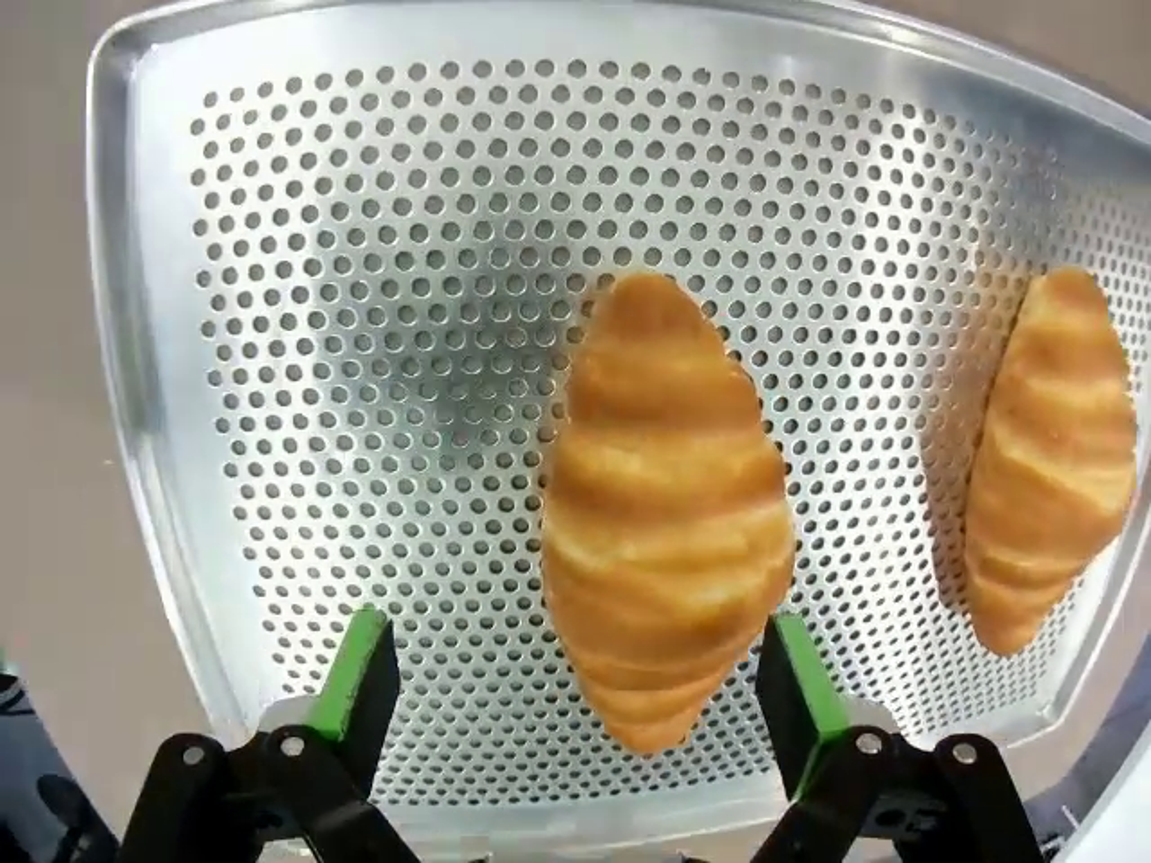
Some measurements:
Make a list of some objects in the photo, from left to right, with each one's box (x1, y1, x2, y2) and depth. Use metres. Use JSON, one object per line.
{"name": "perforated metal tray", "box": [88, 0, 1151, 856], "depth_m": 0.157}
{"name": "golden brown bread roll", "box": [543, 275, 795, 753], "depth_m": 0.146}
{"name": "golden brown bread roll", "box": [964, 268, 1135, 656], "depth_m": 0.162}

